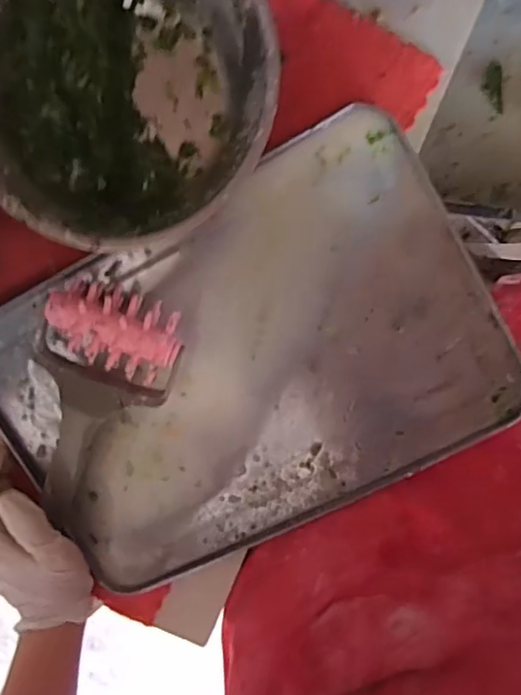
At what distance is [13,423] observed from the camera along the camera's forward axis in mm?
424

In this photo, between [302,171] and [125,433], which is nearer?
[302,171]

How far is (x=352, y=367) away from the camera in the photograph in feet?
1.28

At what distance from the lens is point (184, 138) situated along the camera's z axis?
387 millimetres

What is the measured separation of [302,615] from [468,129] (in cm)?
52.7

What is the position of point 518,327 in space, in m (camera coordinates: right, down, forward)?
(0.226, -0.017, 0.492)

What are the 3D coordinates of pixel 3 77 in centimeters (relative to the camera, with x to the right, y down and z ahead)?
(-15.4, -16.2, 34.6)

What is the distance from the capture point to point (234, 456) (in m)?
0.41

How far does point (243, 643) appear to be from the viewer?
0.42 metres

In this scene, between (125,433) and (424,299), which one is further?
(125,433)

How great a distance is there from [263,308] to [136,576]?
0.765 ft

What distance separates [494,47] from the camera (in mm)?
614

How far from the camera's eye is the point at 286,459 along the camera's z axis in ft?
1.34

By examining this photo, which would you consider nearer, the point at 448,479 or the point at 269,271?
the point at 269,271

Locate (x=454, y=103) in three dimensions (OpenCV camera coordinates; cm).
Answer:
(21.5, -27.0, 62.6)

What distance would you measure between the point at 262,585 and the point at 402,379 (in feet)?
0.60

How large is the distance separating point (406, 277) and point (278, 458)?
15.6cm

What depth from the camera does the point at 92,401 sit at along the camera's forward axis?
38.1 centimetres

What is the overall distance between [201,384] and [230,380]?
0.85 inches

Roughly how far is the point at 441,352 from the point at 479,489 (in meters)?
0.13

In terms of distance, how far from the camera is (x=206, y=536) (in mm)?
424
